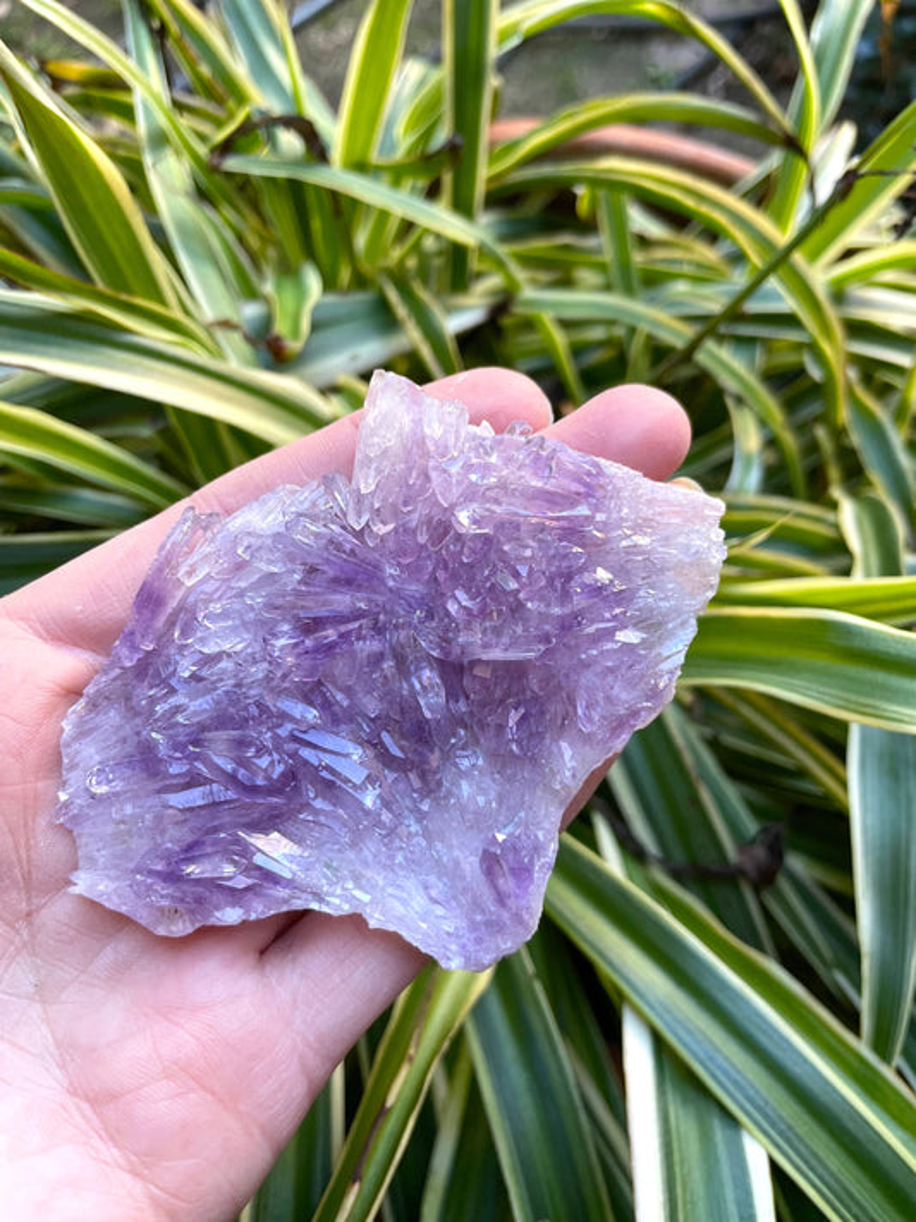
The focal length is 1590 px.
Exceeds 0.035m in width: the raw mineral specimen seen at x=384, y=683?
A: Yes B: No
A

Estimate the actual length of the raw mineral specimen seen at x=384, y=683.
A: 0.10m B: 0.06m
A

